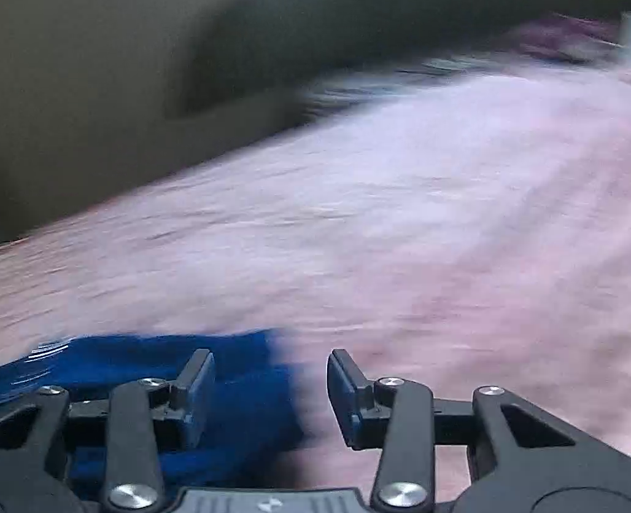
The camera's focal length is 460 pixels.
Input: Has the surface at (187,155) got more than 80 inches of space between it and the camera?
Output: No
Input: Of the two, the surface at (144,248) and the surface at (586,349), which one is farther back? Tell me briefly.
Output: Probably the surface at (144,248).
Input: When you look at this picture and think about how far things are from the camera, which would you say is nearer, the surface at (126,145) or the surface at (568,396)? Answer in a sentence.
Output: That's the surface at (568,396).
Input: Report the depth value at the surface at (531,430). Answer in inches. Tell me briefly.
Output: Roughly 3 inches.
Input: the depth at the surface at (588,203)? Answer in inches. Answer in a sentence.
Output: I'd say 12 inches.
